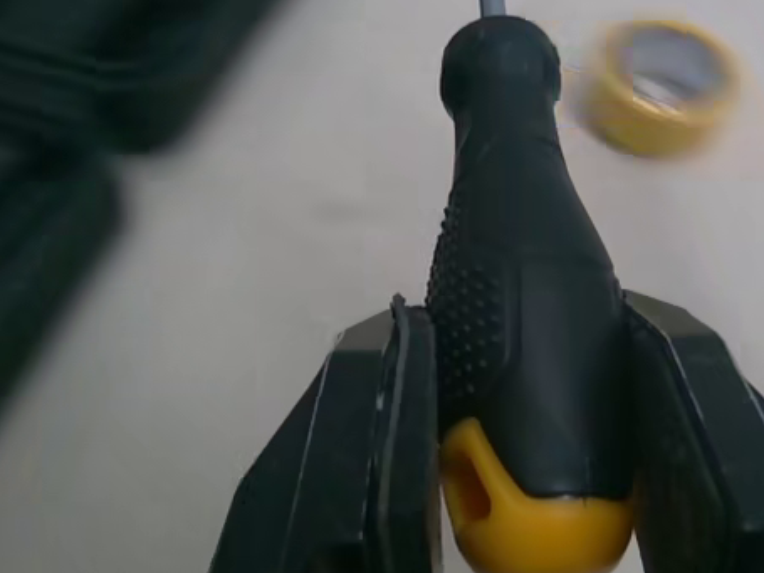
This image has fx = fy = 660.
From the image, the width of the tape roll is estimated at five centimetres.
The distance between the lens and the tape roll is twenty-one centimetres.
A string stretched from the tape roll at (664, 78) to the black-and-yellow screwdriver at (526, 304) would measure sixteen centimetres.
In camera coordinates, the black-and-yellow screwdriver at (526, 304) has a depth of eight centimetres.
